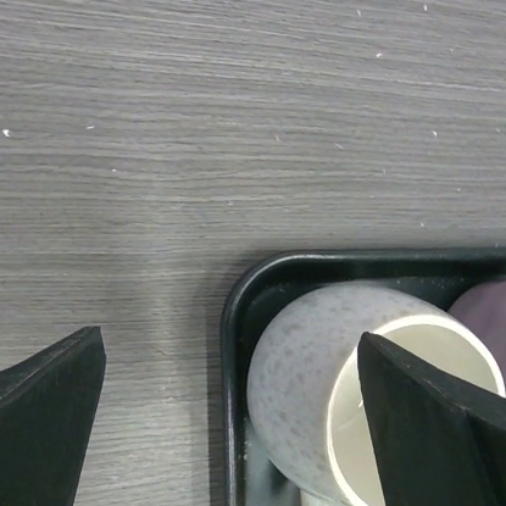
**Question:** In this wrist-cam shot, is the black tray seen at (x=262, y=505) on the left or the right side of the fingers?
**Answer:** Right

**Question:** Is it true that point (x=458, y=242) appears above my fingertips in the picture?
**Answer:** Yes

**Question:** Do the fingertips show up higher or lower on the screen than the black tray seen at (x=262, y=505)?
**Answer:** Higher

